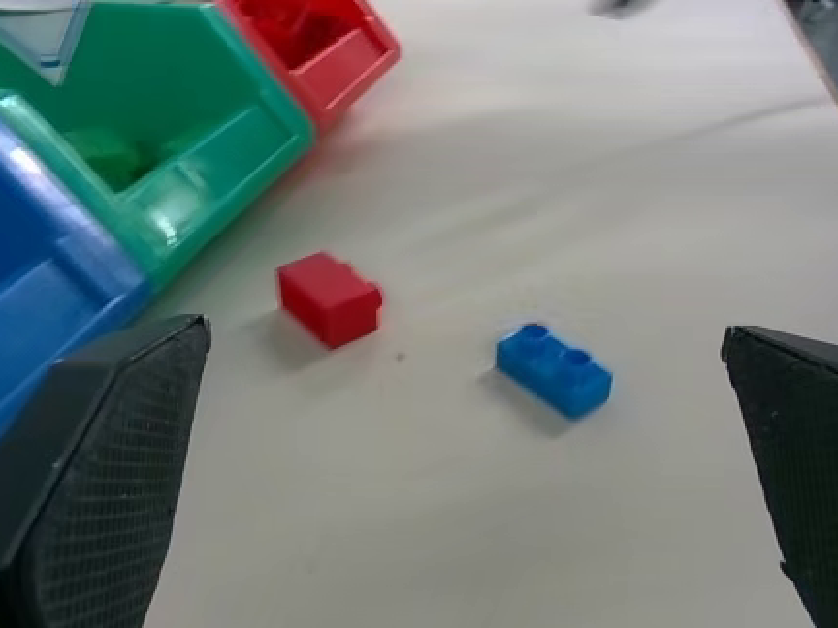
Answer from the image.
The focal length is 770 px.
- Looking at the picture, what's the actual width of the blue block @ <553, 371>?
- 1.6 centimetres
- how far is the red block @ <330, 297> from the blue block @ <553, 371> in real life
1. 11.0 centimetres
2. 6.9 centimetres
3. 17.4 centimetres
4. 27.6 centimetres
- 2
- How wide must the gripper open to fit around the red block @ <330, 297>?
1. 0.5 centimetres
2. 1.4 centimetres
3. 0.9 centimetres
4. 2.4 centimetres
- 4
